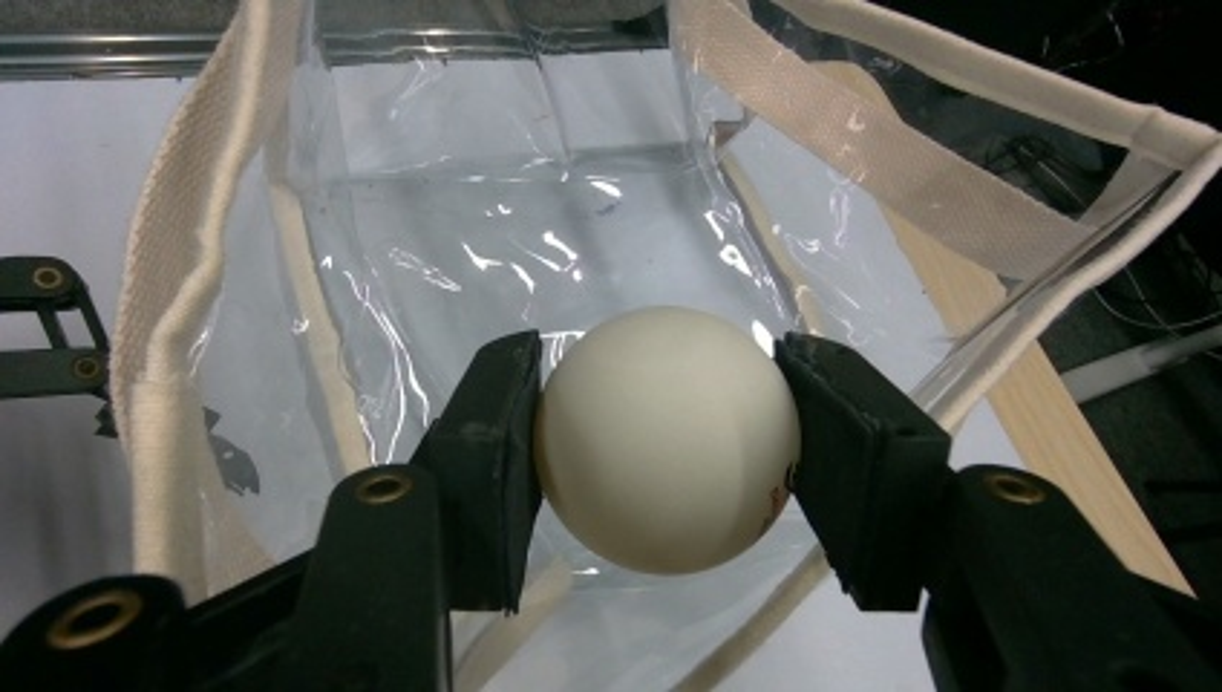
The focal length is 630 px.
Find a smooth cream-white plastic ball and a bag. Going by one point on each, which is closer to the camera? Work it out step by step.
Smooth cream-white plastic ball: at (667, 413), depth ≈ 8.2 cm
Bag: at (425, 197), depth ≈ 30.8 cm
Comparison: 8.2 < 30.8
Answer: smooth cream-white plastic ball
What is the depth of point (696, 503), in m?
0.08
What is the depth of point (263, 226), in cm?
27.7
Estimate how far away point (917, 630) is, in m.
0.29
